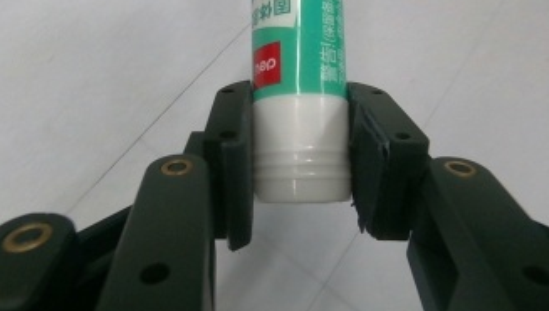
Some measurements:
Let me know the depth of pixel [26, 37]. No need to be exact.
15 centimeters.
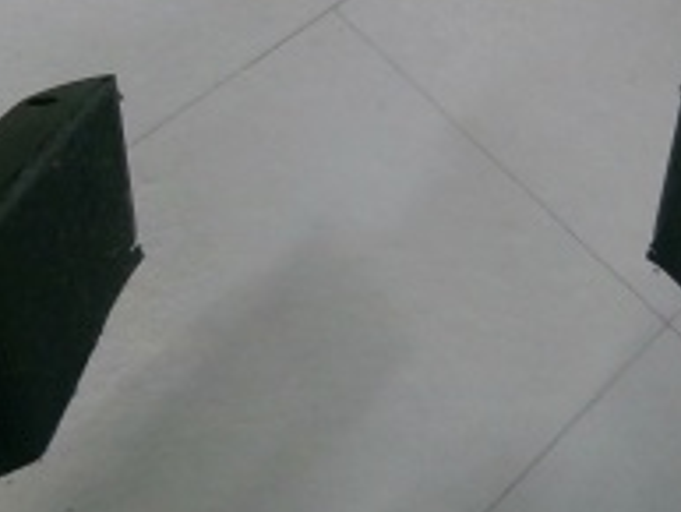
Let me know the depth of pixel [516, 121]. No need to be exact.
15 centimeters.
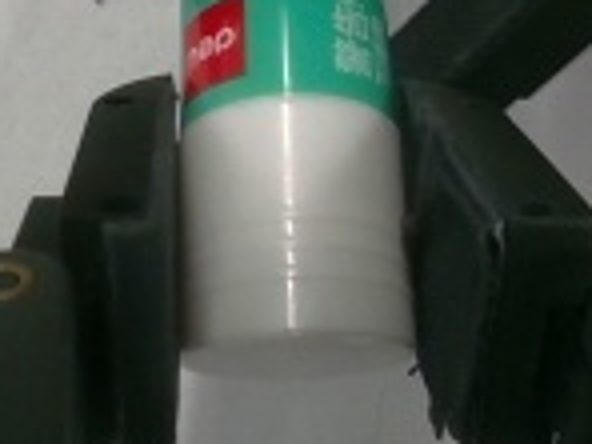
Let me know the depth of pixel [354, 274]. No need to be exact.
8 centimeters.
